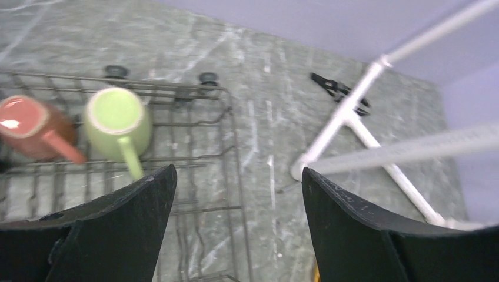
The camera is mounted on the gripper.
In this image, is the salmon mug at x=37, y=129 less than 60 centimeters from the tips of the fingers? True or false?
True.

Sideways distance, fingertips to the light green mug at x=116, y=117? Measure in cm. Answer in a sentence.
It's 14.2 centimeters to the left.

